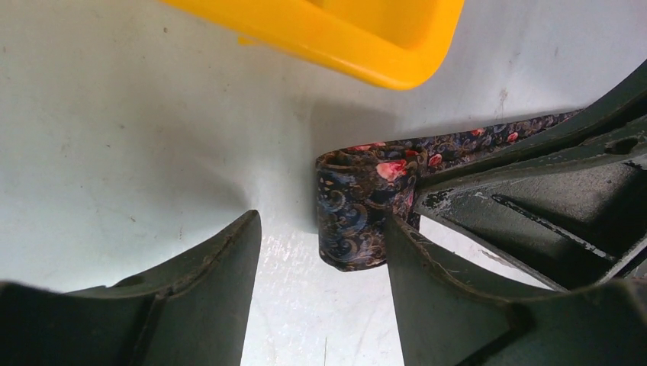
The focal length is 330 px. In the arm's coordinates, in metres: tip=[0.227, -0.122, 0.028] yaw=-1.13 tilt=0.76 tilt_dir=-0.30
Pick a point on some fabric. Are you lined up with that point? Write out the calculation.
Fabric: pixel (369, 174)
Where the gripper would land if lowered straight down: (295, 204)
Offset right in the picture ≈ 0.020 m
Offset up in the picture ≈ 0.021 m
Picture right, in the arm's axes = (cos(yaw), sin(yaw)) = (cos(-1.13), sin(-1.13)) = (0.427, -0.904)
Picture up, in the arm's axes = (-sin(yaw), cos(yaw)) = (0.904, 0.427)
Move = offset right × picture right + offset up × picture up = 0.020 × (0.427, -0.904) + 0.021 × (0.904, 0.427) = (0.028, -0.009) m
Goal = tip + move = (0.227, -0.122) + (0.028, -0.009) = (0.255, -0.131) m
Length of the move = √(0.028² + (-0.009)²) = 0.029 m
Lined up (within 0.02 m)? 0.029 ≥ 0.02, so no
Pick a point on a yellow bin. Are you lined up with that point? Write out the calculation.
Yellow bin: pixel (351, 37)
Where the gripper would land if lowered straight down: (295, 204)
Offset right in the picture ≈ -0.015 m (as if seen from straight overhead; perspective puts the point's pixel right of the landing spot)
Offset up in the picture ≈ 0.074 m
Picture right, in the arm's axes = (cos(yaw), sin(yaw)) = (cos(-1.13), sin(-1.13)) = (0.427, -0.904)
Picture up, in the arm's axes = (-sin(yaw), cos(yaw)) = (0.904, 0.427)
Move = offset right × picture right + offset up × picture up = -0.015 × (0.427, -0.904) + 0.074 × (0.904, 0.427) = (0.060, 0.045) m
Goal = tip + move = (0.227, -0.122) + (0.060, 0.045) = (0.287, -0.077) m
Length of the move = √(0.060² + 0.045²) = 0.075 m
Lined up (within 0.02 m)? 0.075 ≥ 0.02, so no
